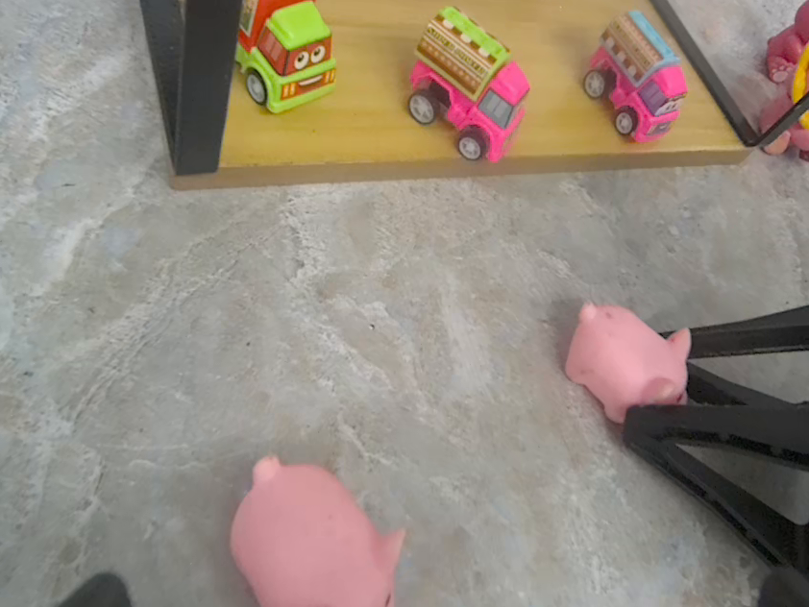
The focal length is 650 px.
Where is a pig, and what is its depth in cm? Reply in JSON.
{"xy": [315, 559], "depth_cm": 14.8}
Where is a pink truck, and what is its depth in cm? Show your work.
Pixel: (469, 83)
Edges: (417, 50), (518, 127)
Size in the image = sqrt((518 - 417)**2 + (127 - 50)**2) = 127 px
Actual size ~ 4.6 cm
Distance from the camera = focal length * actual size / size in the image = 650 * 4.6 / 127 = 23.5 cm
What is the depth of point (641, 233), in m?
0.291
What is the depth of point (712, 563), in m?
0.217
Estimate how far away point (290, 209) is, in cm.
22.4
